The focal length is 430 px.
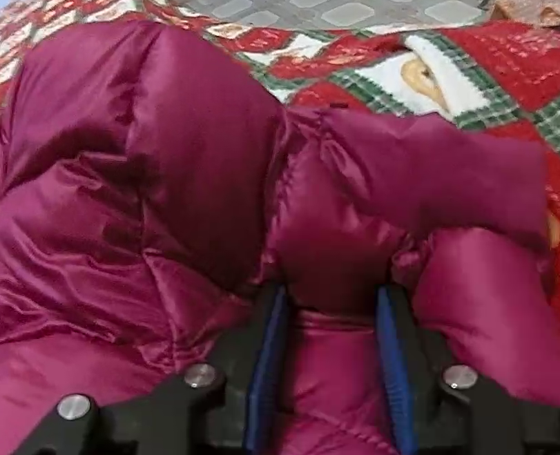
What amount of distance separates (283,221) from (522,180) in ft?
0.207

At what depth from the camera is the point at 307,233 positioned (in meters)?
0.105

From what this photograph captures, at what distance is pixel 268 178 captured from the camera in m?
0.108

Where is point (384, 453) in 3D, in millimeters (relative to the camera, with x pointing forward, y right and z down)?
(76, 20, 46)

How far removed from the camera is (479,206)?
99 millimetres

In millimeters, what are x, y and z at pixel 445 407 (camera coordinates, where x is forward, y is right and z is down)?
(69, 29, 33)

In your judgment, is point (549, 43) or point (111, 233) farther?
point (549, 43)

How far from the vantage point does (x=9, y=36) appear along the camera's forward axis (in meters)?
0.618

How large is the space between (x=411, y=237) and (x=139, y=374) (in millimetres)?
75

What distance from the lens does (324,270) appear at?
0.107 m

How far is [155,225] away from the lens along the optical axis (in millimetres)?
107

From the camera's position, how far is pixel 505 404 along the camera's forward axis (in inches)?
2.47

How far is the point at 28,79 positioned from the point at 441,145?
5.41 inches

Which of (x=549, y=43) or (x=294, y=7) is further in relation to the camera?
(x=294, y=7)

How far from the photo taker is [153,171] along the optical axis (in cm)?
10.4

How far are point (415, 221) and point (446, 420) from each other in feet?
0.170

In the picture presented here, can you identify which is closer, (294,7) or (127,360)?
(127,360)

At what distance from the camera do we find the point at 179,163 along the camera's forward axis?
10.4 cm

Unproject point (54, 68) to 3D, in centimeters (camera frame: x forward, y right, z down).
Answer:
(12.2, -7.7, -5.1)

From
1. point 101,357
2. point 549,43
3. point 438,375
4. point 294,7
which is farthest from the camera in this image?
point 294,7

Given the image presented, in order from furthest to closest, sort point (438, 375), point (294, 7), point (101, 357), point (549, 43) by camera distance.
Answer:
point (294, 7) > point (549, 43) > point (101, 357) > point (438, 375)

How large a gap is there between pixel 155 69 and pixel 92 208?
4.1 centimetres

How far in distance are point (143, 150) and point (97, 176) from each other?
0.016m
